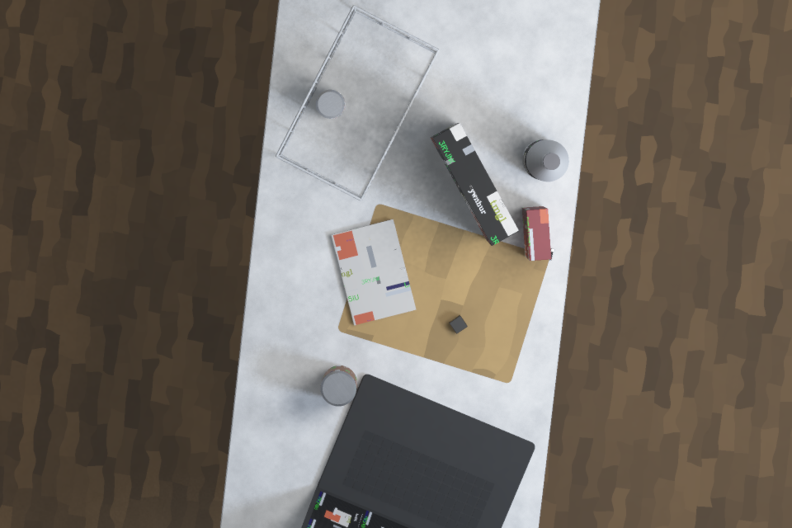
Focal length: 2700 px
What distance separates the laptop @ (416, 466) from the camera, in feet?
Along the camera's viewing axis, the laptop @ (416, 466) is 16.7 feet out.

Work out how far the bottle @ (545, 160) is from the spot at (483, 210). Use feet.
The distance of the bottle @ (545, 160) from the spot at (483, 210) is about 0.5 feet.

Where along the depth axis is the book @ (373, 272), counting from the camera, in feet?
The depth at the book @ (373, 272) is 16.6 feet.

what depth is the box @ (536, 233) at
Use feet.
The distance from the camera to the box @ (536, 233) comes out to 16.1 feet.

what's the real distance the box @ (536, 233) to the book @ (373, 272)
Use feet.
In the real scene, the box @ (536, 233) and the book @ (373, 272) are separated by 1.1 feet, point to point.

